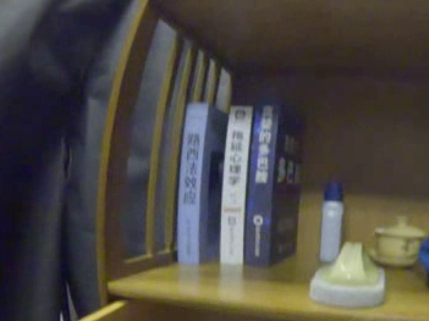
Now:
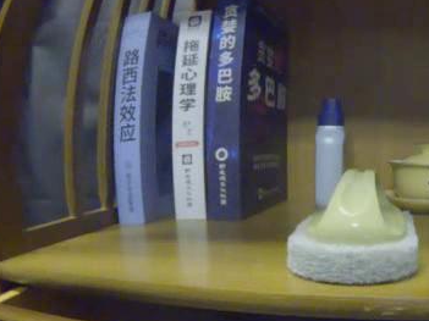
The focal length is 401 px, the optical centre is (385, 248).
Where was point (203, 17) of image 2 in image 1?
[246, 112]
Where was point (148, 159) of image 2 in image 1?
[203, 218]
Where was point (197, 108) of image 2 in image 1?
[241, 184]
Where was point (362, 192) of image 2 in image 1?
[354, 256]
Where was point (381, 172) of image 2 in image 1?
[368, 241]
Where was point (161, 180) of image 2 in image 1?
[211, 233]
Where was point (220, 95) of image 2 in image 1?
[259, 177]
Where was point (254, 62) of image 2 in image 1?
[282, 152]
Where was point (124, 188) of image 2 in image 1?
[184, 238]
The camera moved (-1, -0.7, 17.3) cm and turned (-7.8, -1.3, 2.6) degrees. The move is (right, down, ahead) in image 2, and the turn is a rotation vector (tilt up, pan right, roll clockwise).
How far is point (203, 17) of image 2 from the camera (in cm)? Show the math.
Match in image 1: (246, 112)
Lens distortion: too large to triangulate
Estimated depth ≈ 31.1 cm
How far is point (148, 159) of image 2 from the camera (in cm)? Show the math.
Match in image 1: (203, 218)
Lens distortion: too large to triangulate
Estimated depth ≈ 33.8 cm
